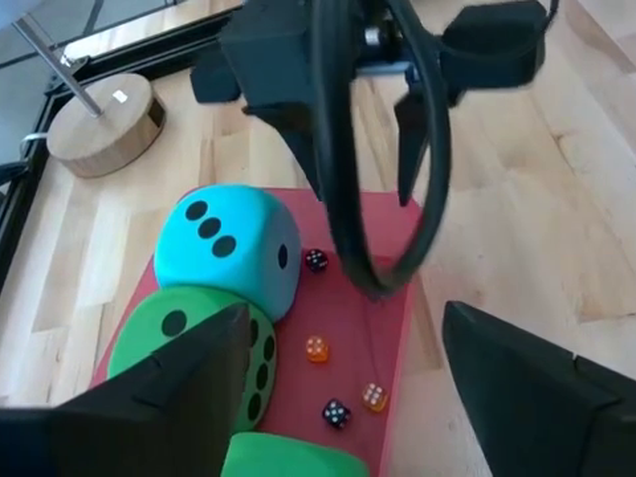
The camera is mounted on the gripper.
**Question:** If the tiny purple die @ (316, 259) were moved halfway toward the green die @ (178, 306), would it then be right of the green die @ (178, 306) in the camera's view?
A: no
B: yes
**Answer:** B

**Question:** Suppose the picture is shown in a mirror. Does the green die @ (178, 306) then appear on the left?
A: yes
B: no
**Answer:** B

